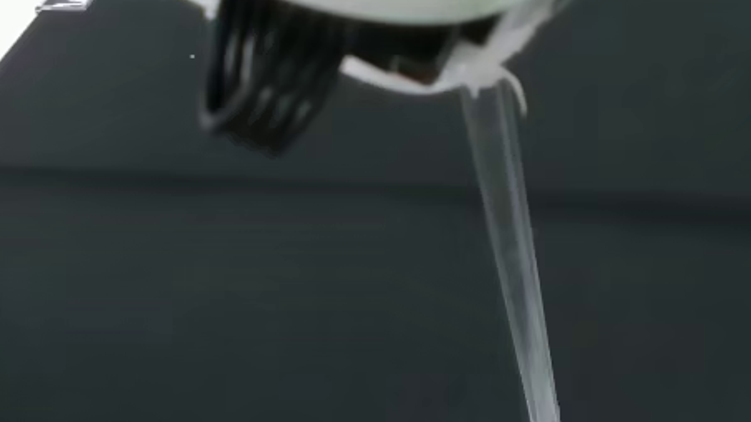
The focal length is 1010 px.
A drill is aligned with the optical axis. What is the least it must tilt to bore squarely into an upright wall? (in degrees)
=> 44
